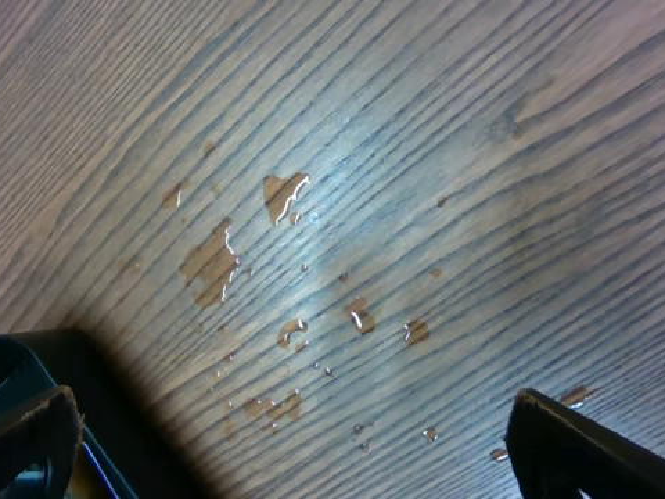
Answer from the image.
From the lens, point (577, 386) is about 197 mm away.
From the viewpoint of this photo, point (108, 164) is 234 mm away.
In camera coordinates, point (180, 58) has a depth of 220 mm.
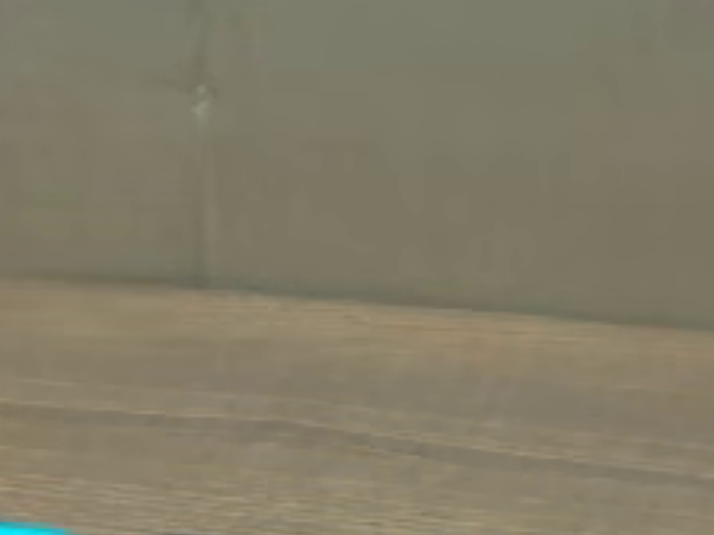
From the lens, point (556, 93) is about 596 mm away.
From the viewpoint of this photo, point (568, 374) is 565 mm away.
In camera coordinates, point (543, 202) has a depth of 621 mm.
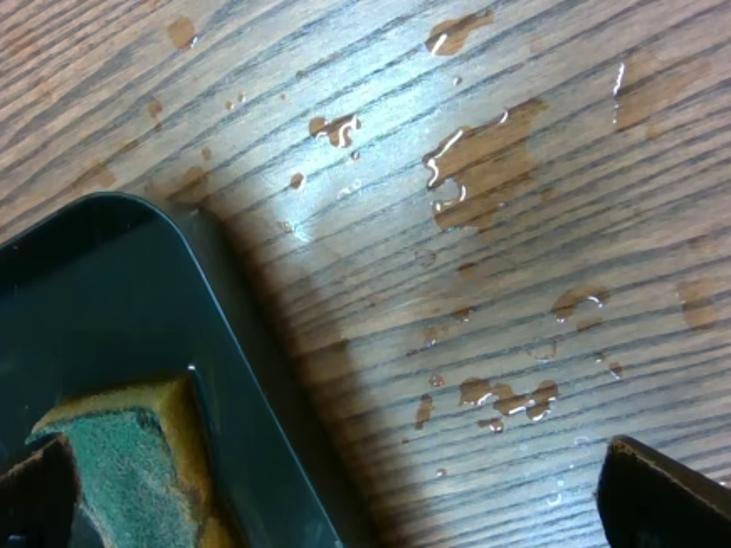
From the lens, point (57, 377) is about 210 mm away.
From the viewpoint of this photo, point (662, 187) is 170 mm away.
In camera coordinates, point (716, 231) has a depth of 170 mm.
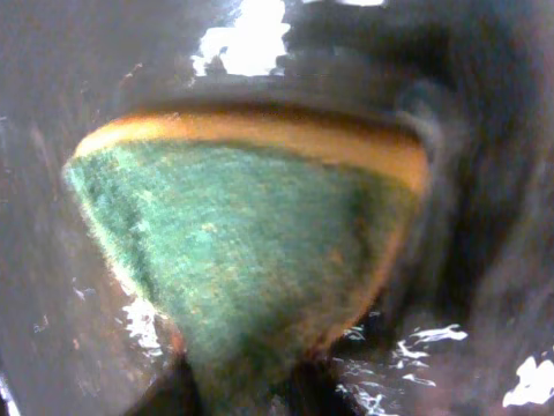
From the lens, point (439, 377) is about 91 mm away.
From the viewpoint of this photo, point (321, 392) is 62 mm away.
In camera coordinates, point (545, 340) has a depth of 83 mm.
